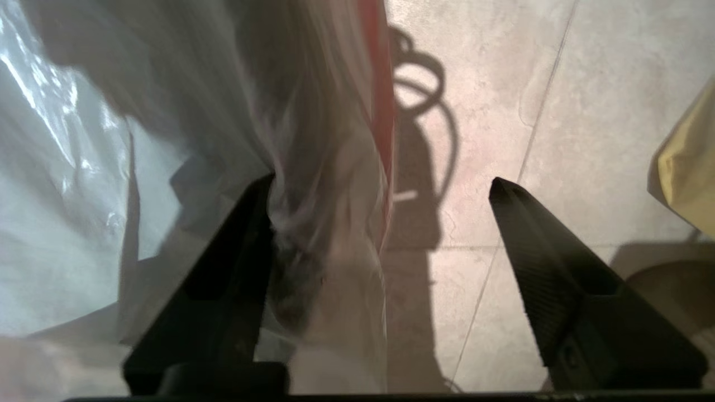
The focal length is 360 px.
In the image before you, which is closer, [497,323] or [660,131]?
[660,131]

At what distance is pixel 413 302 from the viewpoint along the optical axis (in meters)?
0.49

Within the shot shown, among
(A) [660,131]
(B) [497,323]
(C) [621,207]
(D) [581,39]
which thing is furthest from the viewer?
(B) [497,323]

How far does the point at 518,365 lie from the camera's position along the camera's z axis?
59.4 cm

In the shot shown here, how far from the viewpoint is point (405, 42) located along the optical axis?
12.24 inches

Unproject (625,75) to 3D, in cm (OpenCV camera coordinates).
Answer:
(26.4, -12.2, 34.5)

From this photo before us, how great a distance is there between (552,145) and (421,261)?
0.20 m

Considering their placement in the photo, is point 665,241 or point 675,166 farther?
point 665,241

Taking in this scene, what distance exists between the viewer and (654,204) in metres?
0.44

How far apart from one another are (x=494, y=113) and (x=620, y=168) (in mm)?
180

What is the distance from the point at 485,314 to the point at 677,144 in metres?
0.31

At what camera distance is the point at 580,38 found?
0.32 meters

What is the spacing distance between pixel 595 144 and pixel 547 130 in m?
0.06

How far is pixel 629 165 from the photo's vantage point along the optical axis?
1.321ft

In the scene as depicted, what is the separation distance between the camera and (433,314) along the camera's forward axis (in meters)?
0.50

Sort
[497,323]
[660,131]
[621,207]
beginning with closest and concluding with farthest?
[660,131] → [621,207] → [497,323]

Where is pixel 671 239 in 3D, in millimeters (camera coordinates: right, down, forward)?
(428, 55, 475)

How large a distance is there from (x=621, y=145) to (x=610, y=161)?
0.02 meters

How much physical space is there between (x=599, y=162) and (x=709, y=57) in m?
0.13

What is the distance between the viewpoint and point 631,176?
1.350 ft

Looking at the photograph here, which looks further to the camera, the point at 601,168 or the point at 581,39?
the point at 601,168

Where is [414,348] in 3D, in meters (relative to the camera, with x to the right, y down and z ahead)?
(0.086, 0.228, 0.539)

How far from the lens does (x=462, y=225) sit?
0.42 meters
